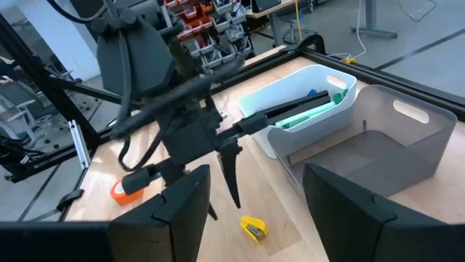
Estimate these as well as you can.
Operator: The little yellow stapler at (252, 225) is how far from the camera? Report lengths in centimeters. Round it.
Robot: 31
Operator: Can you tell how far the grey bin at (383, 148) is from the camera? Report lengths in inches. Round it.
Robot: 14
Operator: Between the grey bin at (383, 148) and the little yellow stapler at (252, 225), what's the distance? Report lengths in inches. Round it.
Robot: 9
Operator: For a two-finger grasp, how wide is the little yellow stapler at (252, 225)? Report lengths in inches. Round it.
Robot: 1
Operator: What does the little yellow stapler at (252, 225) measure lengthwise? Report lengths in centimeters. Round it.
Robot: 4
